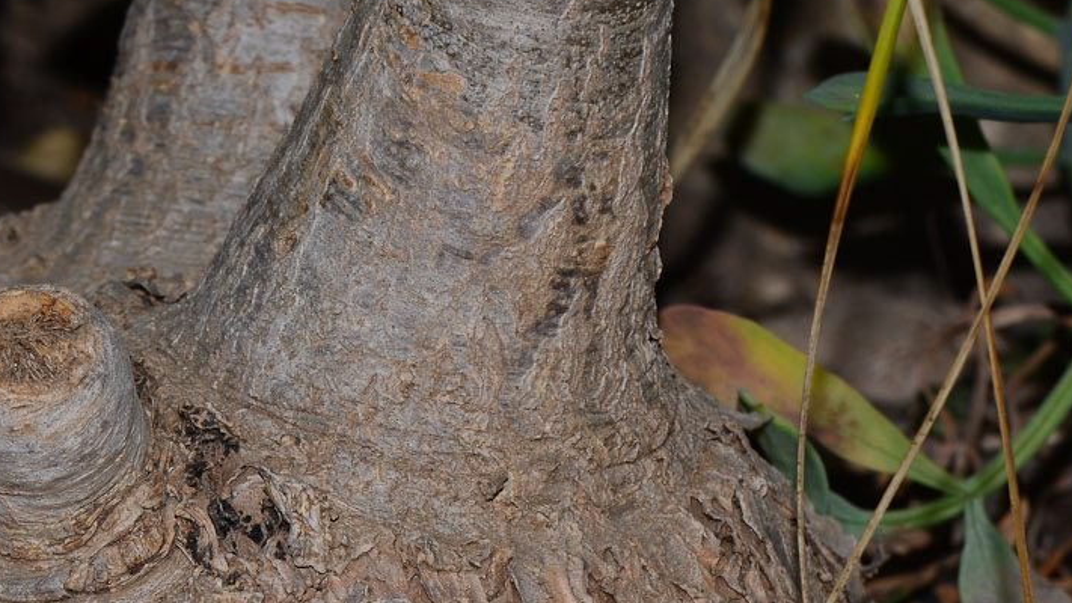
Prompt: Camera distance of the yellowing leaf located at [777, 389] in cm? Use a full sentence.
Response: The picture puts the yellowing leaf located at [777, 389] at a depth of 51.2 cm.

